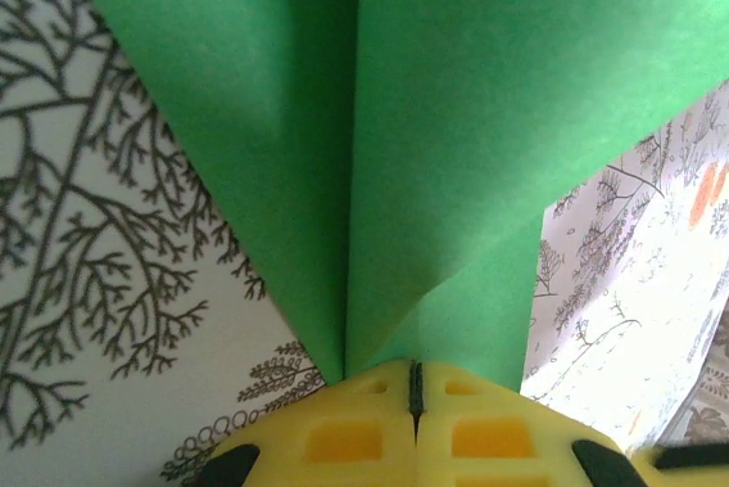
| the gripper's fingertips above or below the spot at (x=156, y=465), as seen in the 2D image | Above. |
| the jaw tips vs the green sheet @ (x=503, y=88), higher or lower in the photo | Lower. |
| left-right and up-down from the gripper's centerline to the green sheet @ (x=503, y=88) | 0 inches to the right; 2 inches up. |
